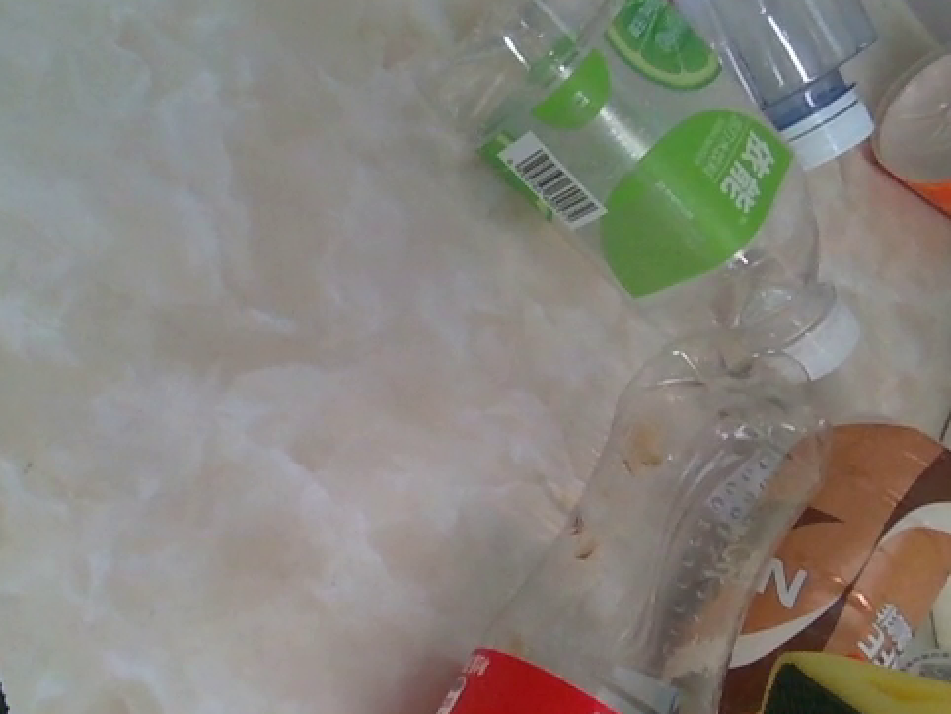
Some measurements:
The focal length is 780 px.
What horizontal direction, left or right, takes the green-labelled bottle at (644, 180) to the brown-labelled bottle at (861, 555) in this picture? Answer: Right.
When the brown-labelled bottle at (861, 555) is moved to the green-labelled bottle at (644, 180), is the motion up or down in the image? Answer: Up.
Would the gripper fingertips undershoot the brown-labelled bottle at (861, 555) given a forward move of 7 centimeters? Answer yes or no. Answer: Yes.
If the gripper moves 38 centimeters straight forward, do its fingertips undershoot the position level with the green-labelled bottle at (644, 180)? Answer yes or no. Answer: No.
